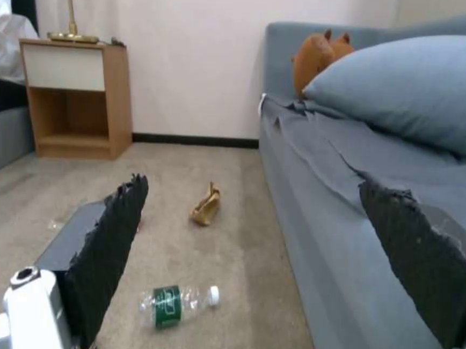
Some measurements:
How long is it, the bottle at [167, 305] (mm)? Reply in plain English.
The physical length of the bottle at [167, 305] comes to roughly 189 mm.

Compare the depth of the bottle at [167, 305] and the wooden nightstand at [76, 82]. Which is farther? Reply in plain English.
Comparing the bottle at [167, 305] with the wooden nightstand at [76, 82], the object at greater depth is the wooden nightstand.

